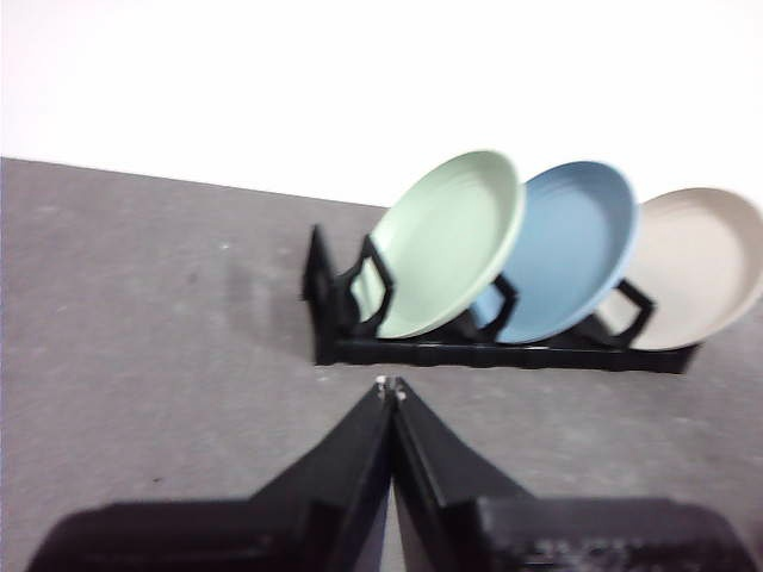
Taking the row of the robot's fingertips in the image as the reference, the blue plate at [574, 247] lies above it.
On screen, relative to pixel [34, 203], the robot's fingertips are lower.
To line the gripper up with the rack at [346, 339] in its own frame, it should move 4 centimeters to the left and 14 centimeters down.
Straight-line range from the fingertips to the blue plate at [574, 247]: 43 centimeters.
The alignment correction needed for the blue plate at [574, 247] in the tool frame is 18 centimeters to the right and 8 centimeters down.
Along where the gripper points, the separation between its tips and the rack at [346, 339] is 31 centimeters.
